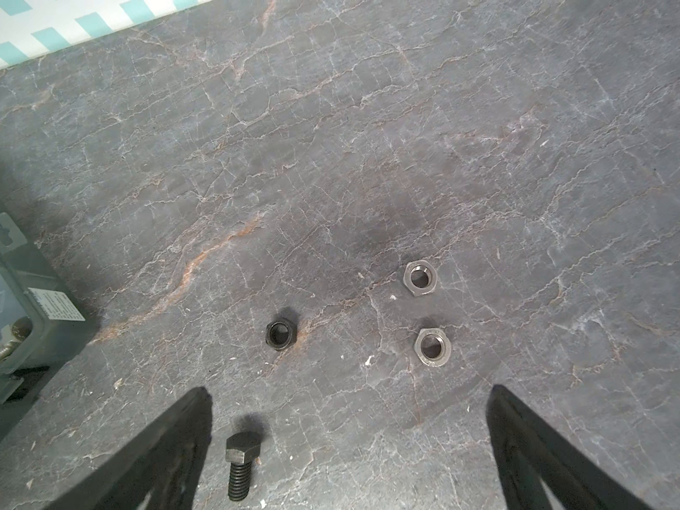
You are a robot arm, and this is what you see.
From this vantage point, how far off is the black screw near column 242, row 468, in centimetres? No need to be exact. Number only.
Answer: 20
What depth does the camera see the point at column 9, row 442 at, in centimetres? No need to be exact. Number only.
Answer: 24
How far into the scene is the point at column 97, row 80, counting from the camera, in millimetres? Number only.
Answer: 326
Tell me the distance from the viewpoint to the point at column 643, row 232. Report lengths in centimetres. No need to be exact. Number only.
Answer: 20
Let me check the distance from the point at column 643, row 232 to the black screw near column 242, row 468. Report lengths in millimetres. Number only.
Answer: 324
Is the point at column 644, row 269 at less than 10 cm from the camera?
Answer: no
